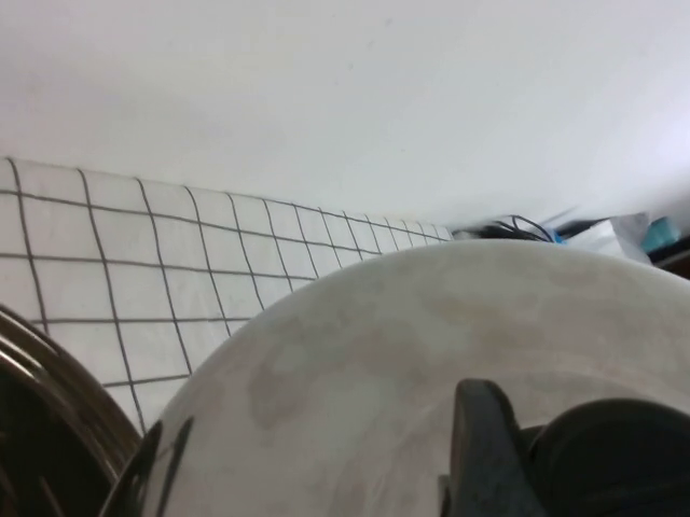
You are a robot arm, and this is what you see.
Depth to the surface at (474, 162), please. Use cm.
73.6 cm
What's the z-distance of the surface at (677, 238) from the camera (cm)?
167.0 cm
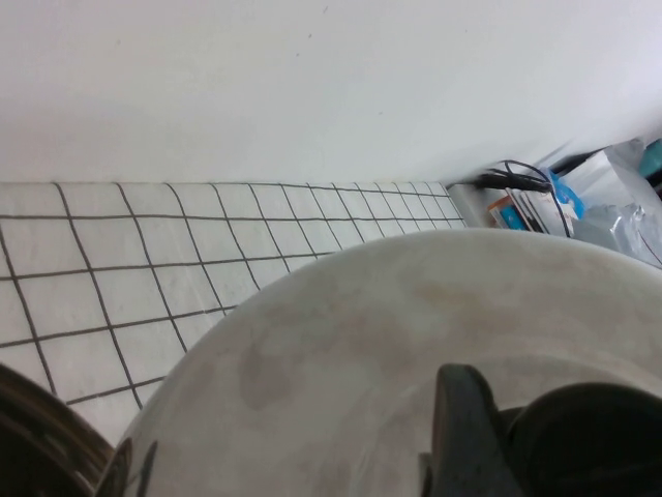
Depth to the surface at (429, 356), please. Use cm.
19.3 cm
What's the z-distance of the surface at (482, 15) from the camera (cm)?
52.2 cm
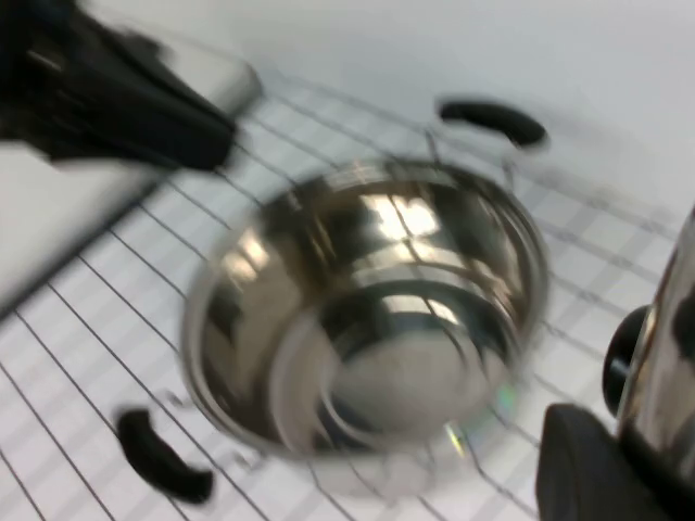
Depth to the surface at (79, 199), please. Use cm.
76.1 cm
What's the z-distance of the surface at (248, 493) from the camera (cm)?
48.8 cm
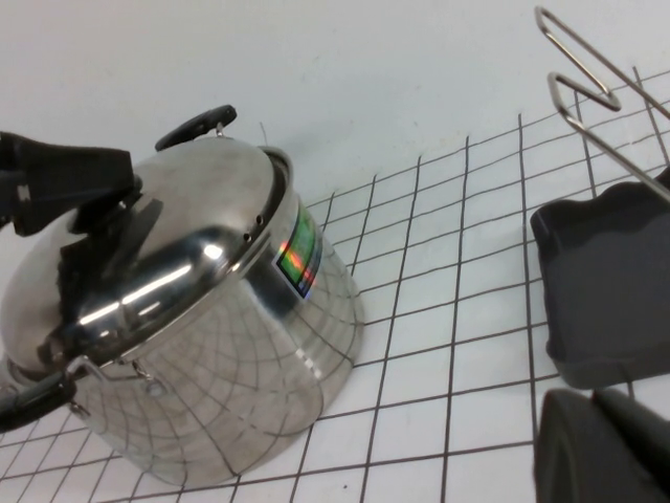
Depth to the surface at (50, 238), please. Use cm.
40.7 cm
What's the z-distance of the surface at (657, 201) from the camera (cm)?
40.2 cm
